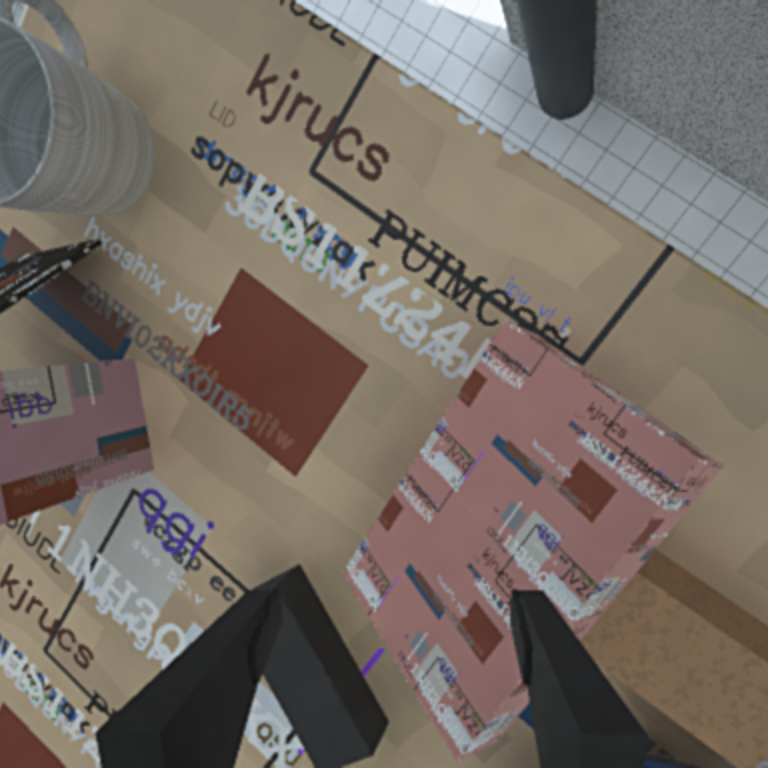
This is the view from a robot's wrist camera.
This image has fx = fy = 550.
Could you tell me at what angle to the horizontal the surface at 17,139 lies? 82 deg
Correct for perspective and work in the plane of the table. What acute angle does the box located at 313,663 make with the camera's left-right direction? 58 deg
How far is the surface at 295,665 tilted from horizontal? 0 deg
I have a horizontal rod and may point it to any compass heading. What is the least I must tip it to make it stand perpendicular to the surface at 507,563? 59 deg
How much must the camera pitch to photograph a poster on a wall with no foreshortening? 68 deg
